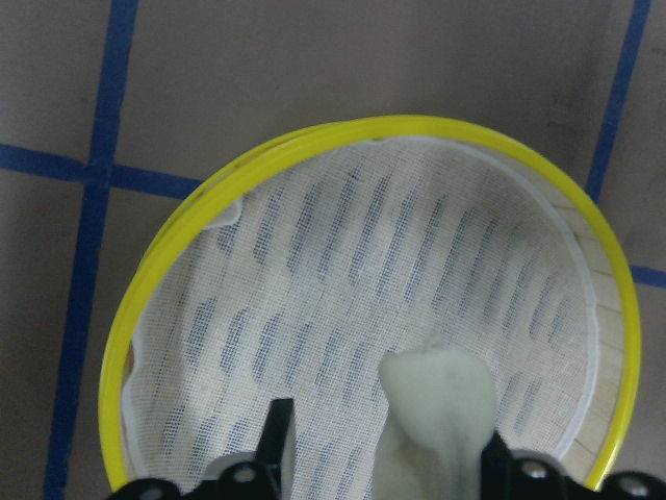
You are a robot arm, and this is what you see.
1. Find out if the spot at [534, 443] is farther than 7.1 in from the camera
Yes.
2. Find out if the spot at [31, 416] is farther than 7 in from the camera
Yes.
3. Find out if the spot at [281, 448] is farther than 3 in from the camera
Yes.
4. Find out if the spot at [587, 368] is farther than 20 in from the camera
No.
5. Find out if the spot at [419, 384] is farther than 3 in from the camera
Yes.
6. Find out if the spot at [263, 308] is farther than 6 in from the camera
Yes.
